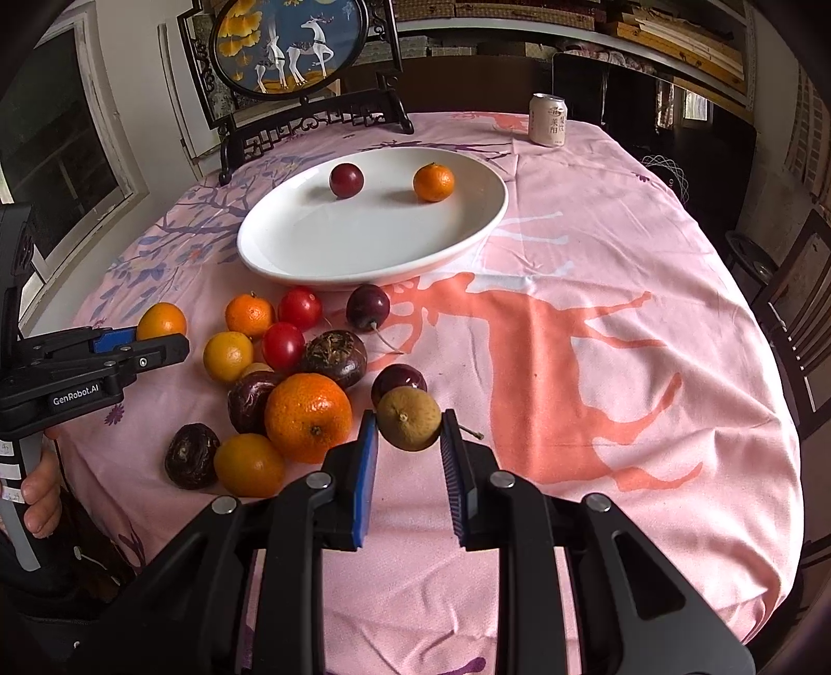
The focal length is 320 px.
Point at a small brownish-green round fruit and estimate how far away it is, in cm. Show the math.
Location: (408, 413)
Endpoints: (376, 419), (441, 419)
Size in pixels = 441 - 376 = 65 px
Actual size ~ 2.3 cm
Distance from the camera = focal length * actual size / size in pixels = 320 * 2.3 / 65 = 11.3 cm
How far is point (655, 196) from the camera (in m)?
0.290
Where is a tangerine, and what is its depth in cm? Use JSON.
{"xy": [434, 181], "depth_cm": 27.7}
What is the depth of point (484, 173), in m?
0.284
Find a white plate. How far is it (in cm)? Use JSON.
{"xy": [304, 235], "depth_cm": 28.7}
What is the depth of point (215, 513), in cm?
5.9
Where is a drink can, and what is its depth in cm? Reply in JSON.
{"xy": [546, 111], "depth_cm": 37.8}
